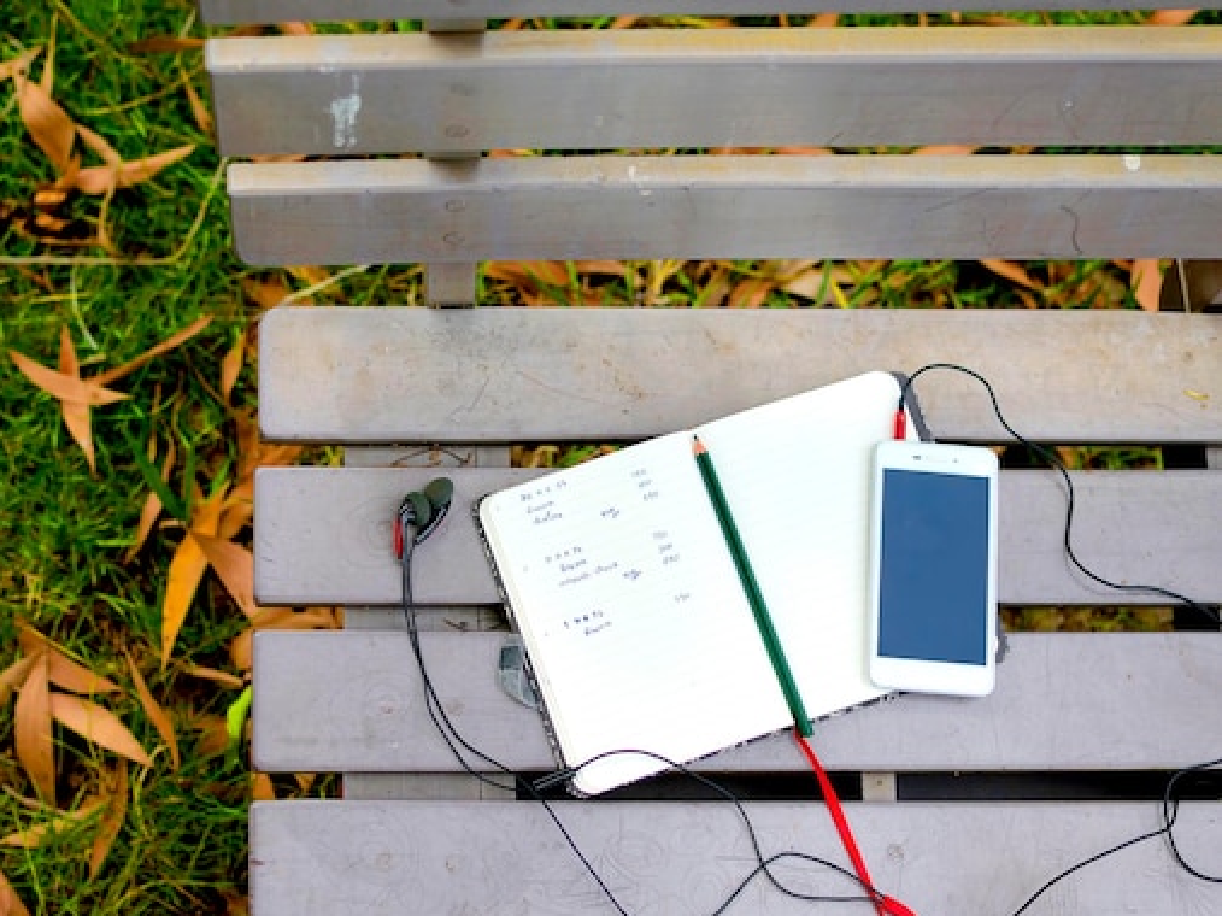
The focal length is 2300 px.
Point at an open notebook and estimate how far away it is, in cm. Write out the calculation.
Position in the image: (680, 584)
Endpoints: (541, 700), (912, 430)
Size in pixels = sqrt((912 - 541)^2 + (700 - 430)^2) = 459 px
Real size ≈ 26.1 cm
Depth = focal length * real size / size in pixels = 2300 * 26.1 / 459 = 130.8 cm
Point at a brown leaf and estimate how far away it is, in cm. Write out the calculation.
Position in the image: (34, 729)
Endpoints: (39, 654), (39, 796)
Size in pixels = 796 - 654 = 142 px
Real size ≈ 9.9 cm
Depth = focal length * real size / size in pixels = 2300 * 9.9 / 142 = 160.4 cm
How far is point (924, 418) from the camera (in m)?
1.340
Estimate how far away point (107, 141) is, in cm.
172.9
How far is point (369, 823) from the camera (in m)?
1.294
